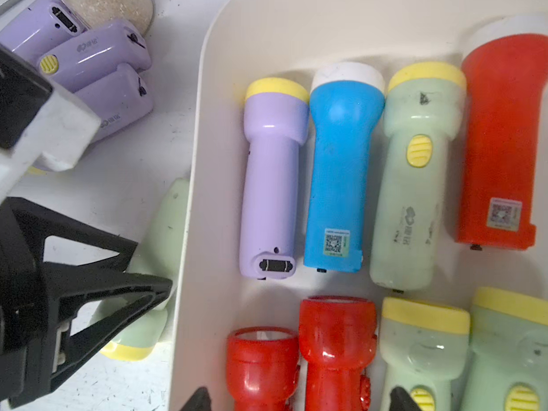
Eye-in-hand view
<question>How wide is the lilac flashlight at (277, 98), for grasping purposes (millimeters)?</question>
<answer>roughly 34 millimeters</answer>
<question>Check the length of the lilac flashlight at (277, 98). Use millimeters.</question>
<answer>roughly 117 millimeters</answer>
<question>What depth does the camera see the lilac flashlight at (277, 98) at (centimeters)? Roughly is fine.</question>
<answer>roughly 19 centimeters</answer>
